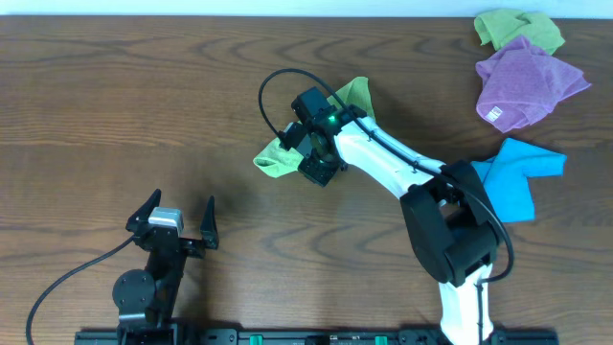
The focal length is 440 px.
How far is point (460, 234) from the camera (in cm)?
51.2
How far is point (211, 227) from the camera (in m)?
0.693
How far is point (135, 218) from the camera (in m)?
0.691
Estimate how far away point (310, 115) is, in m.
0.732
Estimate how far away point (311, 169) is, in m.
0.825
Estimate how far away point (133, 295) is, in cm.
57.9
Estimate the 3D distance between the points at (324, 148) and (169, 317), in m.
0.345
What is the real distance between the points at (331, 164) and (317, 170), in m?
0.053
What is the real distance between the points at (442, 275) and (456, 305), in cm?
10.3
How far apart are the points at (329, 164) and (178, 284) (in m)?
0.322
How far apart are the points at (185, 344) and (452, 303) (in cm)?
41.4
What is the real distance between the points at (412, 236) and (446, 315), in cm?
19.7
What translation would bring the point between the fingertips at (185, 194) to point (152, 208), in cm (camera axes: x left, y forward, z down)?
5.4, -0.4, 2.4
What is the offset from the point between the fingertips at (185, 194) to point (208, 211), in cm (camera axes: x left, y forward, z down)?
-4.6, -3.1, 2.7
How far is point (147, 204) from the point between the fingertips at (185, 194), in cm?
6.5
